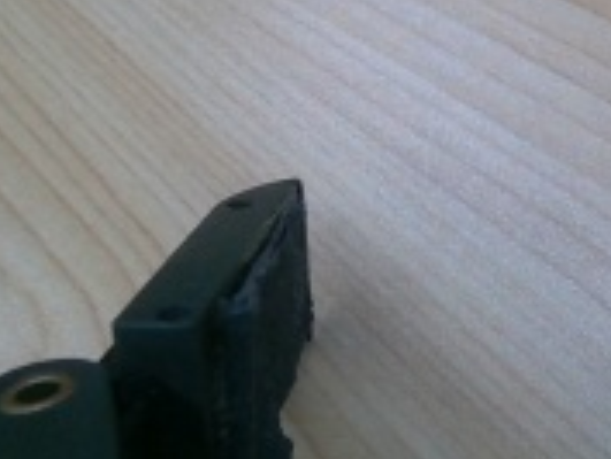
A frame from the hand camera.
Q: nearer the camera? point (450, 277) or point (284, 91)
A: point (450, 277)
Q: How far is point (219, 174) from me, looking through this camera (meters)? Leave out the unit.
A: 0.127
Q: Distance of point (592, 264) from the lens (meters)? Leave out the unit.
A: 0.105
